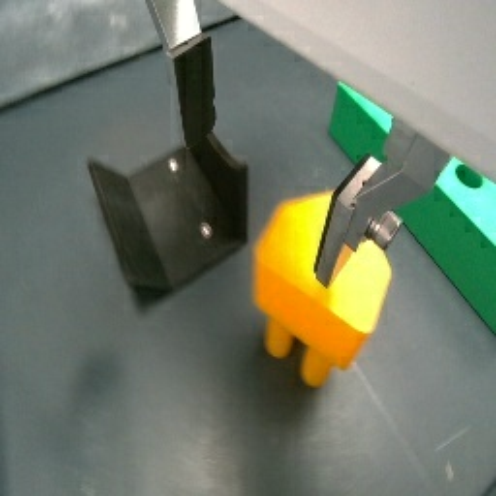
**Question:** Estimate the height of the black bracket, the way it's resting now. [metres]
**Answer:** 0.150

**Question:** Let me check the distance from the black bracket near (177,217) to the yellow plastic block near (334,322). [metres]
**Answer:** 0.185

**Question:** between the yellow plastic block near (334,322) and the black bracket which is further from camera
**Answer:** black bracket

